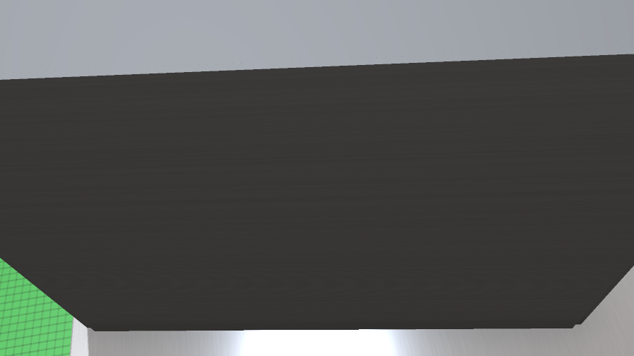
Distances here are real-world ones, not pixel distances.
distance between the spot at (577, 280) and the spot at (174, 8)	33.9 cm
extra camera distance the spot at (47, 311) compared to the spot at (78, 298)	83.0 cm
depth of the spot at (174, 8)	27.5 cm
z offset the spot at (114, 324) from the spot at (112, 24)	26.3 cm
